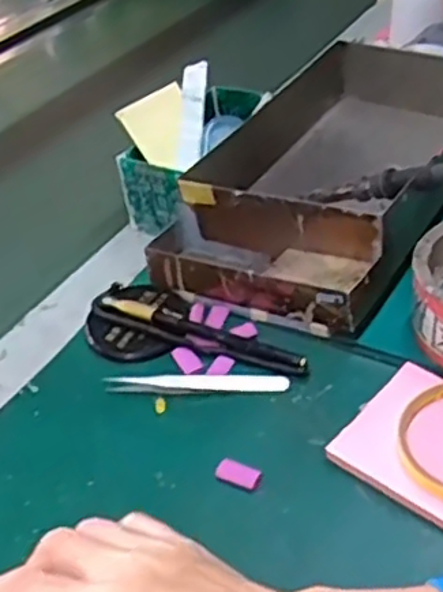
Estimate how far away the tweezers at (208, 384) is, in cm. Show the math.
Opposite edges: (107, 383), (290, 383)
Actual size across the view: about 11.6 cm
Size in the image = 290 - 107 = 183 px
Focal length: about 790 px
Depth = focal length * actual size / size in the image = 790 * 11.6 / 183 = 50.1 cm
